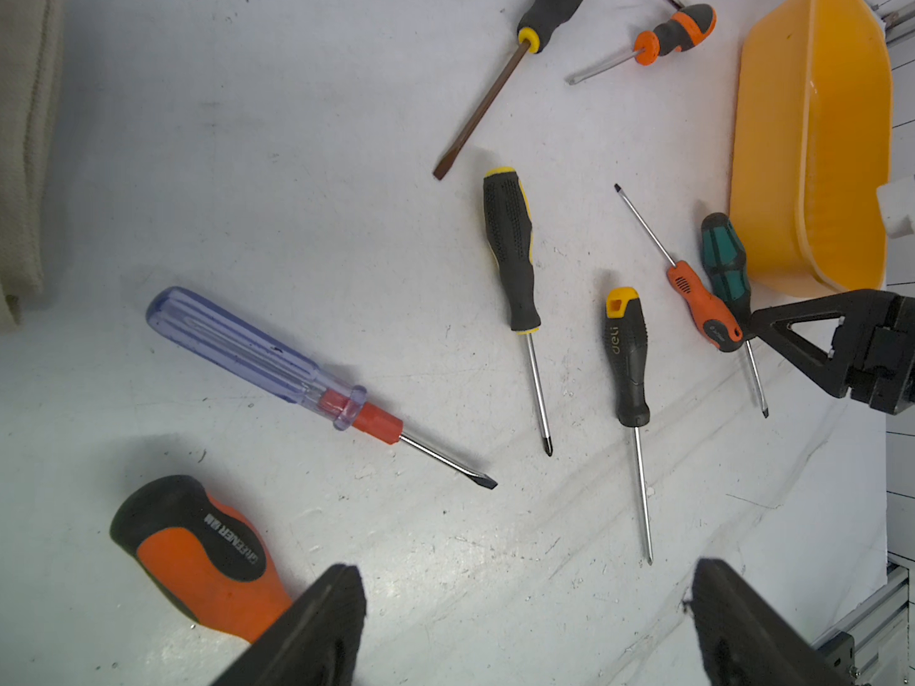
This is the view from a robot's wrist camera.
> left or right to line up w/ the slim orange-handled screwdriver at 704,312? Return JSON.
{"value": "right"}
> In which lateral direction, left or right, does the green-and-black-handled screwdriver at 721,262 sit relative to the gripper? Return JSON.
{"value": "right"}
> How far must you still advance to be level with the slim orange-handled screwdriver at 704,312? I need it in cm. Return JSON.
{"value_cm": 23.3}
